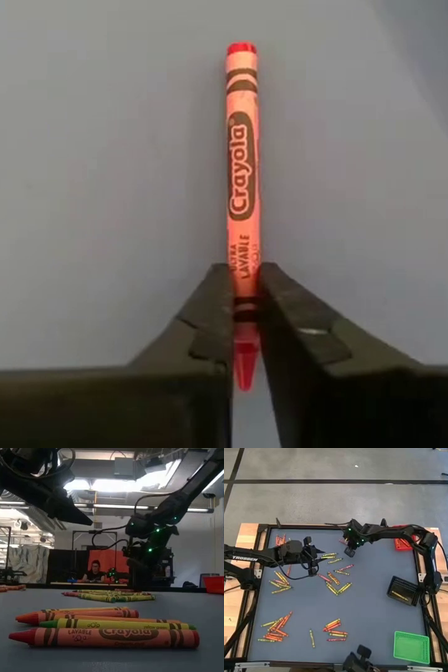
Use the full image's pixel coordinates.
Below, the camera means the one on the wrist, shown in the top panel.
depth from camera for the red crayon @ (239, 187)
10.6 centimetres
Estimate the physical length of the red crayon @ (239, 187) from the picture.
9.2 centimetres
